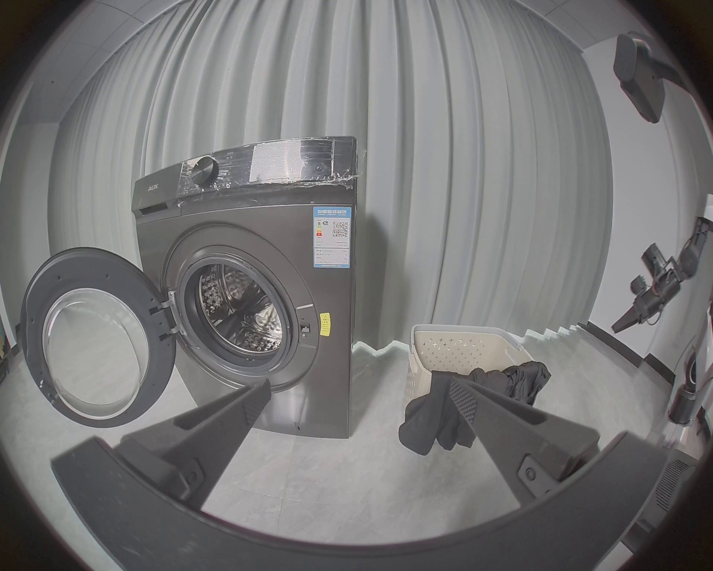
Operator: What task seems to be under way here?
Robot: Loading or unloading laundry
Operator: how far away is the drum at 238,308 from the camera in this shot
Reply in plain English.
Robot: From where the picture was taken, the drum at 238,308 is about 74.2 cm away.
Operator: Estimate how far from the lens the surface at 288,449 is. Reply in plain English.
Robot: Relative to the camera, the surface at 288,449 sits at a depth of 51.3 cm.
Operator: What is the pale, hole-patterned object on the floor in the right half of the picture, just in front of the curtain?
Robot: A laundry basket
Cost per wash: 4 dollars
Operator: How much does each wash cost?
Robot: Each wash costs 4 dollars.
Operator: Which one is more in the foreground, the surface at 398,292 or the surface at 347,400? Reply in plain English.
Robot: Weighing the surface at 398,292 against the surface at 347,400 for camera distance, the nearer is the surface at 347,400.
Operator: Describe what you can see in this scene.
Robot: A dark front-loading washing machine stands with its round door open in front of a pale grey-green curtain. To its right, a light-coloured basket sits on the floor with dark cloth hanging over its edge. Two gripper jaws reach in from the bottom, and part of some robotic equipment shows at the right edge.
